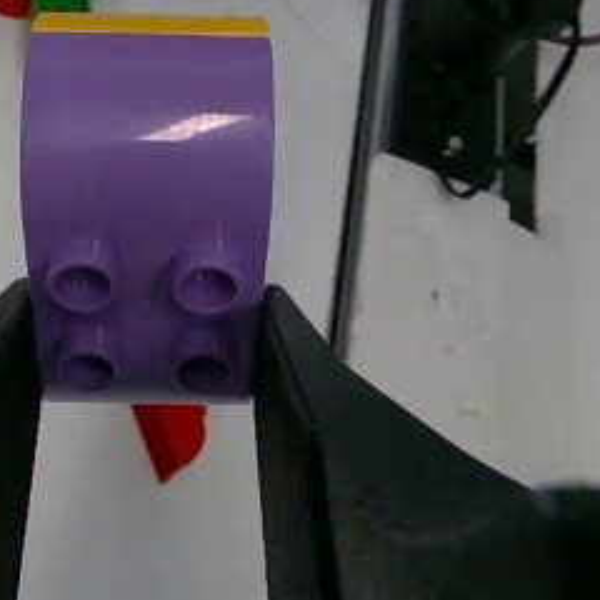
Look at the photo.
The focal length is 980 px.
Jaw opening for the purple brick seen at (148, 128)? about 0.031 metres
